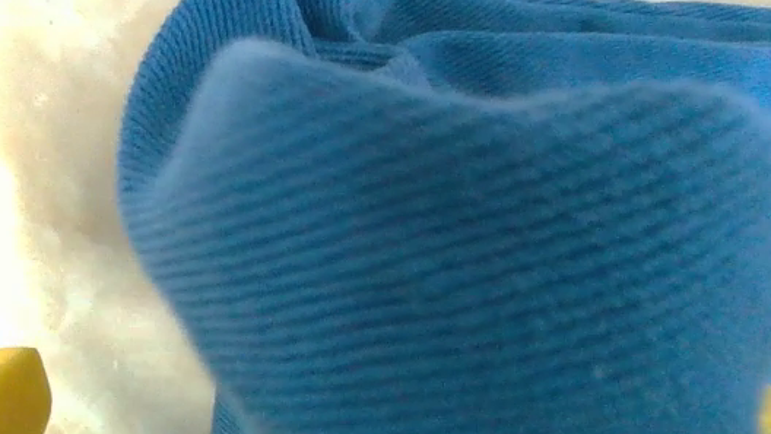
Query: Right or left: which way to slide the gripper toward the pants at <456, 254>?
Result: right
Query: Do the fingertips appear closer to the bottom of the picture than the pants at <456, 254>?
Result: yes
